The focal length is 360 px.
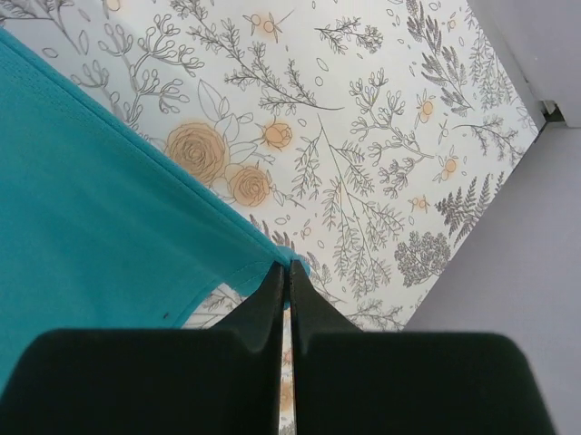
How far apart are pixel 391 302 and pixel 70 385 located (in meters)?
0.315

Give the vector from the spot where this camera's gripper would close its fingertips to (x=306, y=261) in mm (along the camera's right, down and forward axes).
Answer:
(13, 11, 124)

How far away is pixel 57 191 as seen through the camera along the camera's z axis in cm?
16.2

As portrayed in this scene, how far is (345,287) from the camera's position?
29.4cm

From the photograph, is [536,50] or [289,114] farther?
[536,50]

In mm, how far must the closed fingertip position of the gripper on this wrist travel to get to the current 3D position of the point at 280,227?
110

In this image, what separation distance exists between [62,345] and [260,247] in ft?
0.378

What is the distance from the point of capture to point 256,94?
0.230 meters

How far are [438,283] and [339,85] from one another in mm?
217

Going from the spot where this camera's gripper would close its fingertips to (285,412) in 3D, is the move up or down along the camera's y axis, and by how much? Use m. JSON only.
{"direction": "down", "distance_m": 0.023}

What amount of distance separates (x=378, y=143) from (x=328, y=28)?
3.55 inches

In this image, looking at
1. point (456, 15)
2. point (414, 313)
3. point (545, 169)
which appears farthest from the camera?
point (545, 169)

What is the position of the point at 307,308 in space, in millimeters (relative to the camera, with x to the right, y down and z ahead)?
(4, 23, 93)

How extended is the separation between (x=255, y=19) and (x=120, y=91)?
3.65 inches

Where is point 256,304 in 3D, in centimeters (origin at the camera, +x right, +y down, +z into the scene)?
(-0.9, 2.2, 9.6)

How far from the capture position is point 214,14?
0.686 feet

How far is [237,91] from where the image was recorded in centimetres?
22.4

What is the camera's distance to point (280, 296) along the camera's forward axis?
10.4 centimetres

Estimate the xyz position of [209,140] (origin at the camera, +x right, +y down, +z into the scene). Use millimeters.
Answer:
(-51, -51, 224)

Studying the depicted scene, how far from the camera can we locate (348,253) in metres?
0.288

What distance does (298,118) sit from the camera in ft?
0.805

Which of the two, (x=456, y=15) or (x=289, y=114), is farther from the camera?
(x=456, y=15)

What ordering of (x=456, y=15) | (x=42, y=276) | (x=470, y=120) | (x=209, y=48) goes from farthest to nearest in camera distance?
(x=470, y=120)
(x=456, y=15)
(x=209, y=48)
(x=42, y=276)

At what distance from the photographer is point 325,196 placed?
0.267 meters

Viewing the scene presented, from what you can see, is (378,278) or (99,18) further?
(378,278)

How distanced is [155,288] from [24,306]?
6.4 cm

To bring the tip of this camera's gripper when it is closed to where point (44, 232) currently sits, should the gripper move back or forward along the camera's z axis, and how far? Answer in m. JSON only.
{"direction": "forward", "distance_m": 0.019}
